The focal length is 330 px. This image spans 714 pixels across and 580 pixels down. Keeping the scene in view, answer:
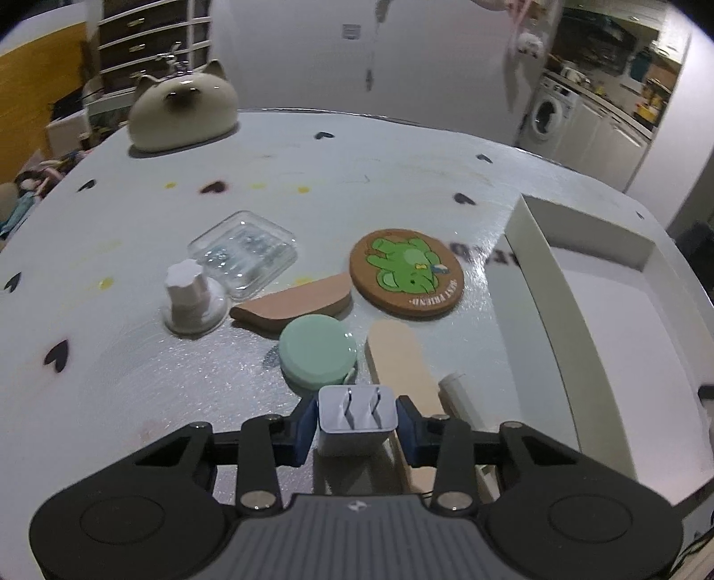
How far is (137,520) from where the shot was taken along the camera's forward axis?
0.150ft

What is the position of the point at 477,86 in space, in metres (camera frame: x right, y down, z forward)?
(0.416, -0.824, 0.872)

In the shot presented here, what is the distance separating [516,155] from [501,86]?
65.6 cm

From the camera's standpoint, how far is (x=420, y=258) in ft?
0.91

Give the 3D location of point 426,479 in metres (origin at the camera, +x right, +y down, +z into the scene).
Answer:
(0.037, 0.082, 0.163)

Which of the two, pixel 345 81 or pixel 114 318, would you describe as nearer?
pixel 114 318

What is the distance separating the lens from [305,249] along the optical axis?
27.7 cm

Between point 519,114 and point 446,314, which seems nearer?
point 446,314

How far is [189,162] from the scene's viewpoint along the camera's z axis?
0.35m

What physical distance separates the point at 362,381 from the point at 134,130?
1.522ft

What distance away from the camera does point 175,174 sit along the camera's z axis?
0.34 m

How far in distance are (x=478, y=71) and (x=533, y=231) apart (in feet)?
3.21

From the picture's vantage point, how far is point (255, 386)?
0.20 meters

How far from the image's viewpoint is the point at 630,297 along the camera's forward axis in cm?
31.1

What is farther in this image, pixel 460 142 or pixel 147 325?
pixel 460 142

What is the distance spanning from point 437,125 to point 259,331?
3.691 ft

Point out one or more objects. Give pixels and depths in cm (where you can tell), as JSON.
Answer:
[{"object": "table", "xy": [134, 357], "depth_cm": 19.6}, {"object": "white plug adapter", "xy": [356, 420], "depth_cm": 12.7}, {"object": "small white cylinder", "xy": [455, 391], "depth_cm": 19.5}, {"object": "clear disc", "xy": [216, 308]}]

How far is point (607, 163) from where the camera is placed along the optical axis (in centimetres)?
154.3
